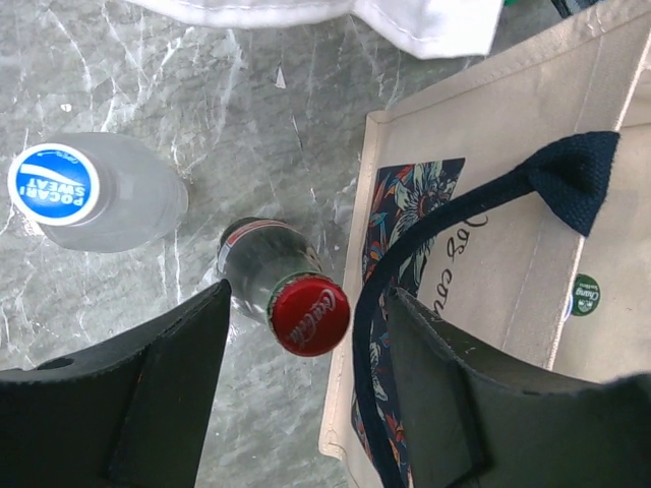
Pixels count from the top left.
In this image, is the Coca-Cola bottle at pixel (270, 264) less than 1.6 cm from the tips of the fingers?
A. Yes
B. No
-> B. No
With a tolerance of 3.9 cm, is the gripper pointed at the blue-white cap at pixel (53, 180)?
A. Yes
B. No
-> B. No
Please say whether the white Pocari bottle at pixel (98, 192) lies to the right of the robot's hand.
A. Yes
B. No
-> B. No
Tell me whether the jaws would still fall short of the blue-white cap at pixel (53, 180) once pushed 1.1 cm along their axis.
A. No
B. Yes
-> B. Yes
